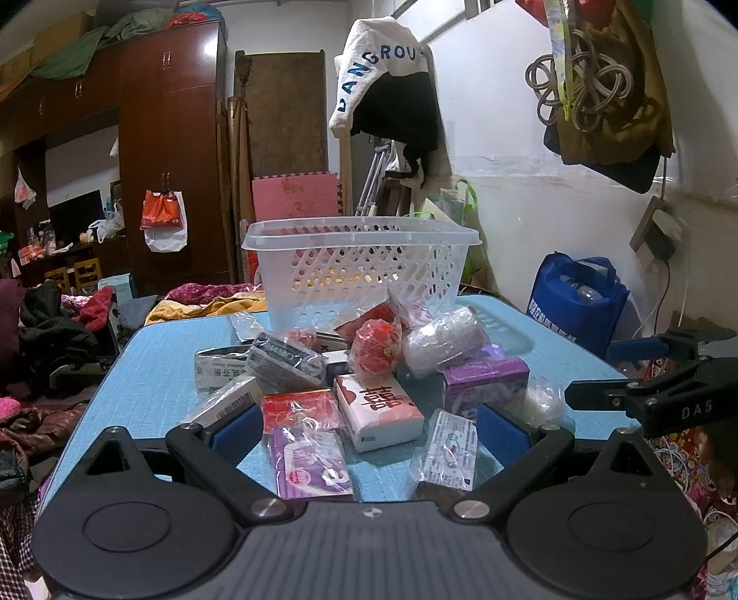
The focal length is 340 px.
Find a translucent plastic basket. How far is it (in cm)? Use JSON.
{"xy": [318, 265], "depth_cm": 36.9}
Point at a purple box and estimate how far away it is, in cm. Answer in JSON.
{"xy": [478, 382], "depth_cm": 25.3}
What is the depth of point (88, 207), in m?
2.016
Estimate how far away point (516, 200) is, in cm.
98.2
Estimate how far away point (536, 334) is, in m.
0.445
